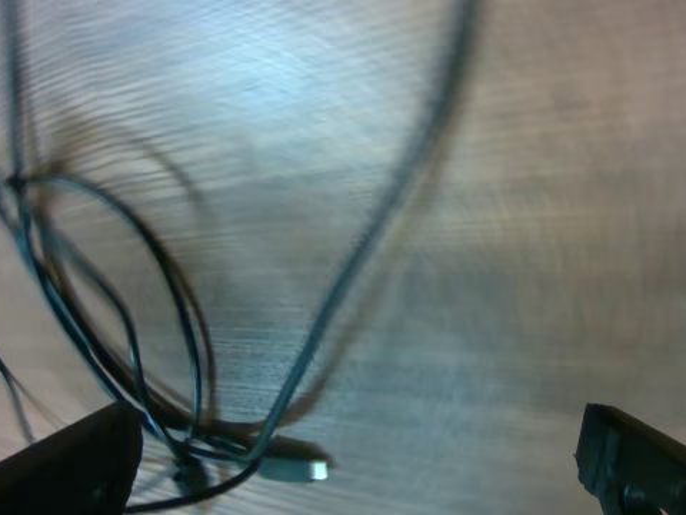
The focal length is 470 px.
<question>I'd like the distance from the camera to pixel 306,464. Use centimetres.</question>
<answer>19.0</answer>
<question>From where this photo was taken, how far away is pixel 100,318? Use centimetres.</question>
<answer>22.3</answer>
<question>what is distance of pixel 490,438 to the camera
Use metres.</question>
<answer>0.149</answer>
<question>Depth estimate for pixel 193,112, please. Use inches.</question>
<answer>6.4</answer>
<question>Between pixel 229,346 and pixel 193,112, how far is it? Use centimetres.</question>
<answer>9.1</answer>
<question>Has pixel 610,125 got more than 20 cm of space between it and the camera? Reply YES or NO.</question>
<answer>NO</answer>
